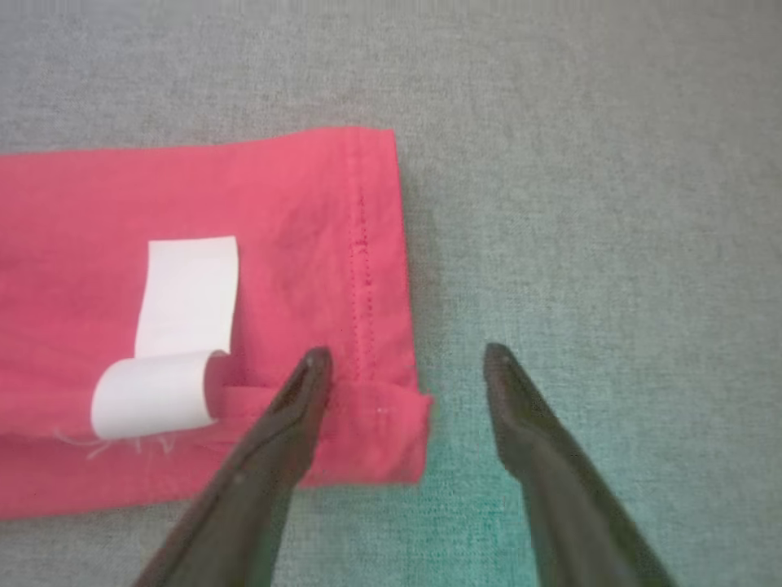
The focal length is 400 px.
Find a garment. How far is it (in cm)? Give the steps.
Position in the image: (19, 233)
Edge pixels: (132, 150), (158, 501)
Size in pixels = √((158 - 132)² + (501 - 150)²) = 352 px
Actual size ≈ 11.4 cm
Distance = focal length · actual size / size in pixels = 400 · 11.4 / 352 = 13.0 cm
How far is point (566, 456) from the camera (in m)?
0.073
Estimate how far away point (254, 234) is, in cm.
12.5
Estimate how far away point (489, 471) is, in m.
0.126
